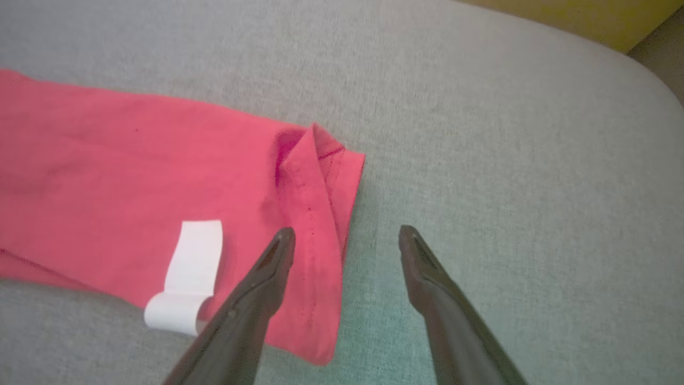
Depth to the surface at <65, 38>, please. 7.4 inches
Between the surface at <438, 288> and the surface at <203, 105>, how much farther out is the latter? 3.1 inches
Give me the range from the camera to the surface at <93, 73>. 7.0 inches
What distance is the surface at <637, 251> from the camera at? 6.8 inches
